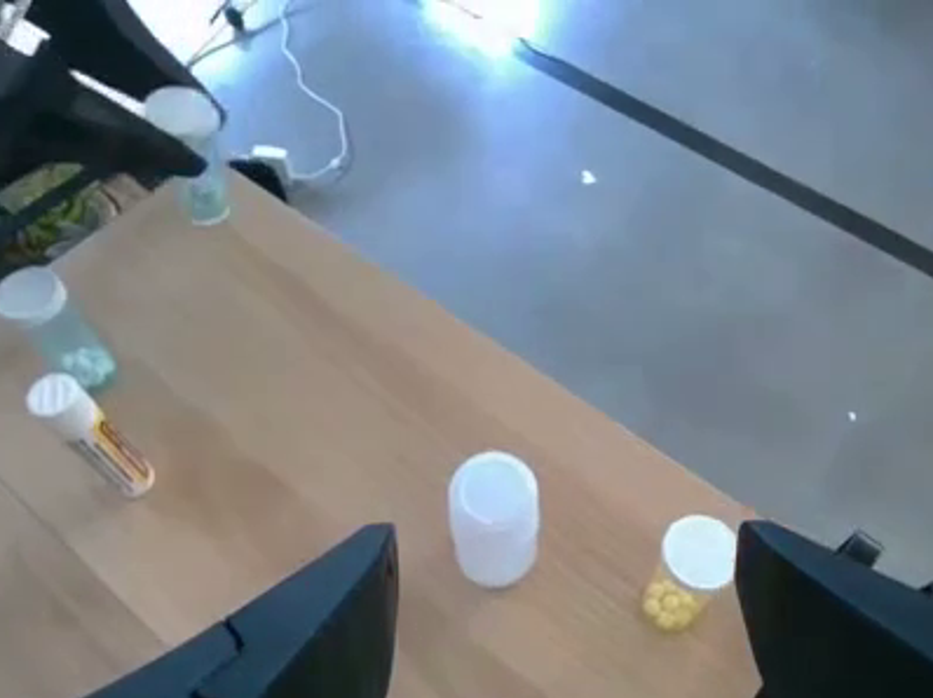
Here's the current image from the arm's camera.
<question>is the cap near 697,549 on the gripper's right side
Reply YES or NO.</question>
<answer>YES</answer>
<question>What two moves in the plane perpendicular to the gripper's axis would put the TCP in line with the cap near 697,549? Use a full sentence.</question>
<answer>In the gripper's frame, pointing the fingers straight at the cap near 697,549 calls for a shift of 53 mm to the right and 74 mm down.</answer>
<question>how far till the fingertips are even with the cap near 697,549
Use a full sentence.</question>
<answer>Depth-wise, along the approach, the cap near 697,549 lies in front of the fingers by 131 mm.</answer>
